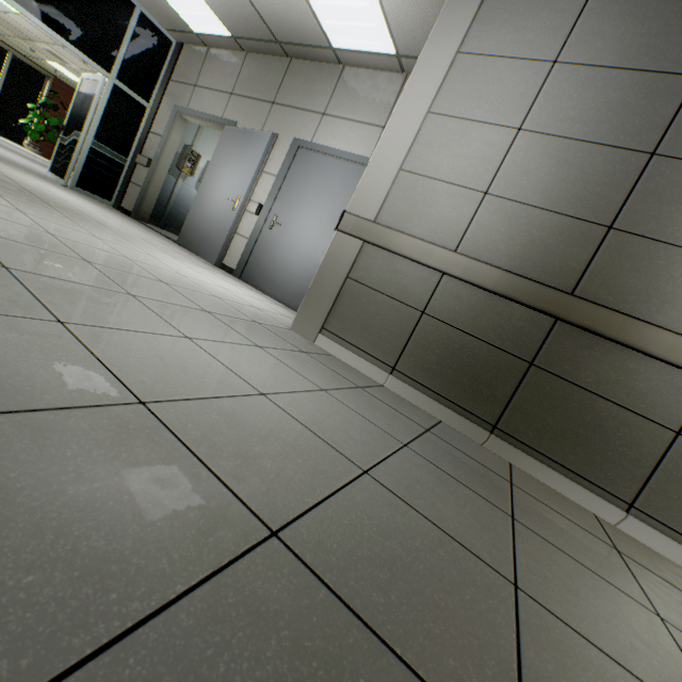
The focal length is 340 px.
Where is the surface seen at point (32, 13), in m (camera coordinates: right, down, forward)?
(-4.40, -4.68, 4.87)

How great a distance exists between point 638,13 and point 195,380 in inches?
136

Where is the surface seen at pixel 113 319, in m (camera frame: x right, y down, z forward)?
(-0.90, -0.09, 1.36)

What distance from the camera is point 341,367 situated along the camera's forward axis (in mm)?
2592

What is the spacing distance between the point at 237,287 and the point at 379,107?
295cm

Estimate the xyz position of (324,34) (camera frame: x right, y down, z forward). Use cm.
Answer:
(-21, -387, 431)

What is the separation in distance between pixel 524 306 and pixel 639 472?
1.16 meters

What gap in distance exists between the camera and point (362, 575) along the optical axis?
0.70 meters

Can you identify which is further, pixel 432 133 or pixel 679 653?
pixel 432 133

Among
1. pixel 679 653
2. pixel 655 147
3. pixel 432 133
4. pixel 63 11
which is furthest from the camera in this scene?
pixel 63 11

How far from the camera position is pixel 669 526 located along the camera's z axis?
1.91 meters

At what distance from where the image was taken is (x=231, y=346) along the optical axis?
69.0 inches

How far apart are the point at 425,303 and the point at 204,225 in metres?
4.14

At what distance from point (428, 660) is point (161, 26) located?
8874 millimetres

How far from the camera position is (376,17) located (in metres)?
3.66

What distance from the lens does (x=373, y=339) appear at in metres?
2.78

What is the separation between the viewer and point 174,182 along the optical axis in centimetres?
734

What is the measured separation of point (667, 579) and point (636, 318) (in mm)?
1330

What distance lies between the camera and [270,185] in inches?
199

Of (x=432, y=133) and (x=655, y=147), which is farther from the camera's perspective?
(x=432, y=133)

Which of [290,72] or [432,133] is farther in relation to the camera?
[290,72]

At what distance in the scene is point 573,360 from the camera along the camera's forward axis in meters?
2.17

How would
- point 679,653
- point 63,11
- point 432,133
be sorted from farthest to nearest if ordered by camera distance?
point 63,11
point 432,133
point 679,653
